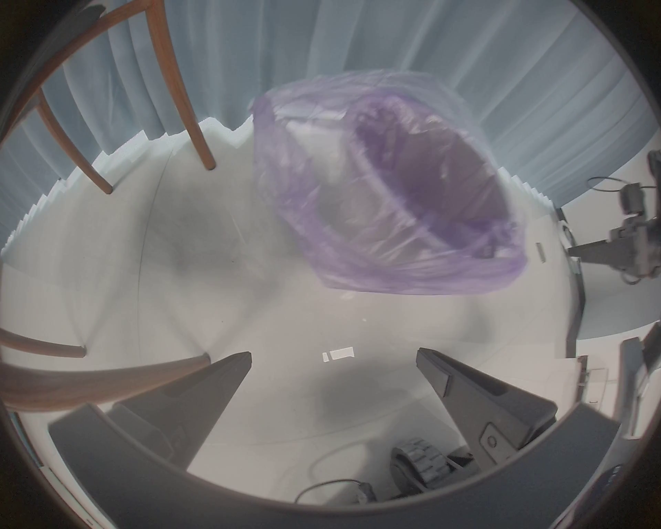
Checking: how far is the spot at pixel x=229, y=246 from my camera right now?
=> The spot at pixel x=229, y=246 sits about 311 millimetres away.
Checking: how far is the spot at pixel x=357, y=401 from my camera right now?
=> The spot at pixel x=357, y=401 sits about 278 millimetres away.
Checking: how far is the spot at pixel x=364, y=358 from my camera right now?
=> The spot at pixel x=364, y=358 sits about 306 millimetres away.
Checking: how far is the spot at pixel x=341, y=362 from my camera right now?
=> The spot at pixel x=341, y=362 sits about 296 millimetres away.
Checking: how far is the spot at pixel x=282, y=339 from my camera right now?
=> The spot at pixel x=282, y=339 sits about 288 millimetres away.
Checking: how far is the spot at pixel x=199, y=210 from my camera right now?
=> The spot at pixel x=199, y=210 sits about 314 millimetres away.
